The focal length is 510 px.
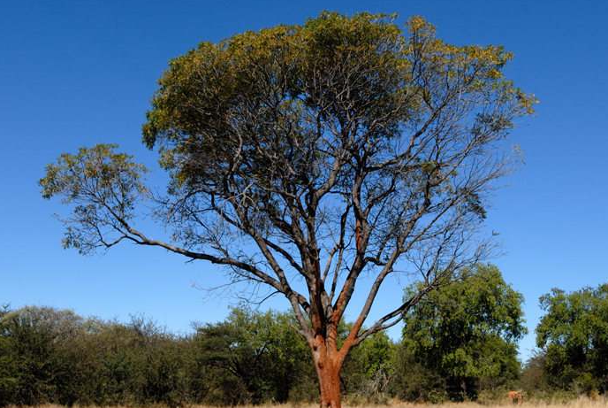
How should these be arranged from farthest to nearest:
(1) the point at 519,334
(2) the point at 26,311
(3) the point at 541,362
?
(2) the point at 26,311 → (3) the point at 541,362 → (1) the point at 519,334

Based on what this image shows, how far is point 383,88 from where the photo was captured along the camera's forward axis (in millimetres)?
13068

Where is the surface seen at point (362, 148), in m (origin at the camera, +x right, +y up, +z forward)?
(1.55, 1.47, 13.47)

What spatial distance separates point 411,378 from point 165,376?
16.0m

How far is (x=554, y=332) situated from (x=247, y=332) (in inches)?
770

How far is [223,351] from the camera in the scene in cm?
2947

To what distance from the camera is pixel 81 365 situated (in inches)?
1050

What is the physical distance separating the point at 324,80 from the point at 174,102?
12.8 feet

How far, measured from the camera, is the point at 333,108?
1321cm

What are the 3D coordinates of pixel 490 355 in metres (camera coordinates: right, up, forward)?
(10.52, -8.50, 28.67)

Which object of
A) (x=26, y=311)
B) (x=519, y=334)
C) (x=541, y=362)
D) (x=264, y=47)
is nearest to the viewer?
(x=264, y=47)

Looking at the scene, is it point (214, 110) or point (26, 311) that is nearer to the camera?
point (214, 110)

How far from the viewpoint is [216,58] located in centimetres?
1239

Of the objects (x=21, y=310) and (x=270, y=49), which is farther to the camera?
(x=21, y=310)

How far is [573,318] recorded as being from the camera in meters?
33.2

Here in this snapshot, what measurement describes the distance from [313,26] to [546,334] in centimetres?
2917

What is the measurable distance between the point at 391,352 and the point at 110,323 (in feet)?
102

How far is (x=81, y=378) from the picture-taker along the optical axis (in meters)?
26.5

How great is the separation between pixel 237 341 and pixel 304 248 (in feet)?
62.8

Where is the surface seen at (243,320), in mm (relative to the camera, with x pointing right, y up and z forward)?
(-3637, -7007, 30757)

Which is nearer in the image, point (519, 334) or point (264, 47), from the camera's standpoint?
point (264, 47)

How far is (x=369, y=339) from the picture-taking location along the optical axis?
117 feet

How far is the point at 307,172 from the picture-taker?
13411 millimetres
